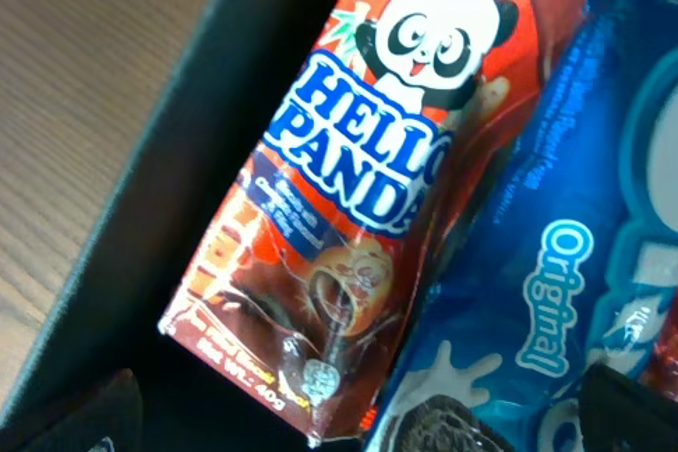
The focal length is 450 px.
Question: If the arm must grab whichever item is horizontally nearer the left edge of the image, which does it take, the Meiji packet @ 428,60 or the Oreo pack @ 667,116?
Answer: The Meiji packet.

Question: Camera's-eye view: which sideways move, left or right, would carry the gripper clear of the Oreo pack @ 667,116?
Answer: Left.

